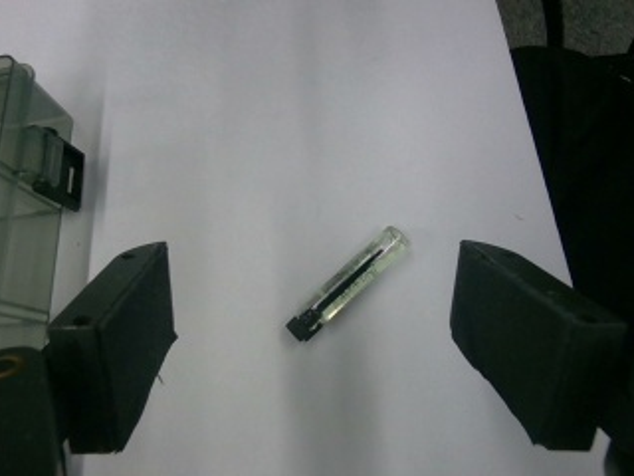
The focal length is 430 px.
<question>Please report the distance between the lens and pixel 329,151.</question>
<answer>Somewhere near 17.5 centimeters.</answer>
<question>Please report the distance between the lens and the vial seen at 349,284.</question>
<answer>Somewhere near 15.3 centimeters.</answer>
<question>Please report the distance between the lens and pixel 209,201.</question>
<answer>Somewhere near 17.2 centimeters.</answer>
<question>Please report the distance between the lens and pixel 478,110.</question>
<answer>Somewhere near 17.7 centimeters.</answer>
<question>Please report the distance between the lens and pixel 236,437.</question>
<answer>Somewhere near 14.3 centimeters.</answer>
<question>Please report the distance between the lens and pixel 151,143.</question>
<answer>Somewhere near 18.4 centimeters.</answer>
